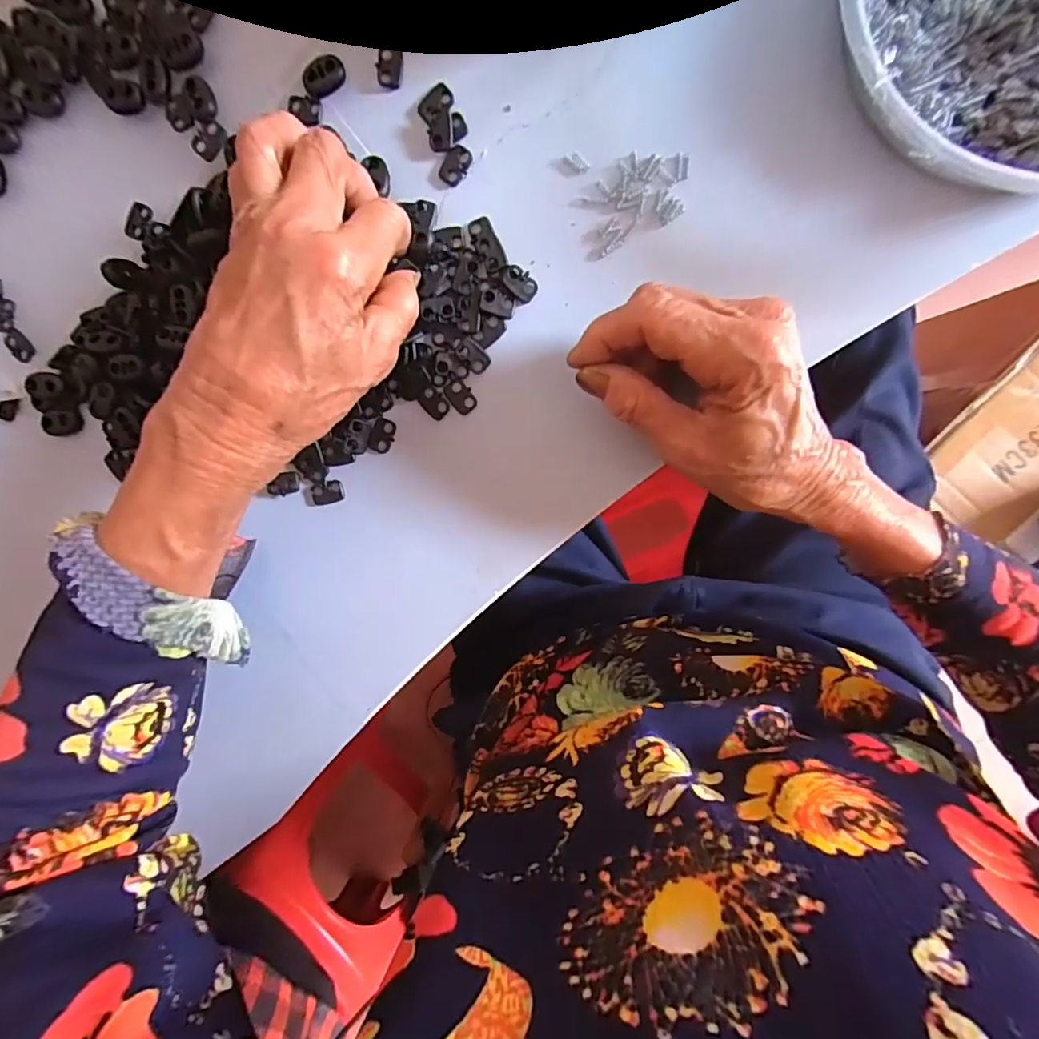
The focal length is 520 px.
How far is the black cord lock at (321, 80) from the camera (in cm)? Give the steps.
Edge pixels: (304, 88), (343, 64)
Physical size: about 2.3 cm
Apparent size = sqrt((343 - 304)^2 + (88 - 64)^2) = 46 px
Depth = focal length * physical size / apparent size = 520 * 2.3 / 46 = 26.0 cm
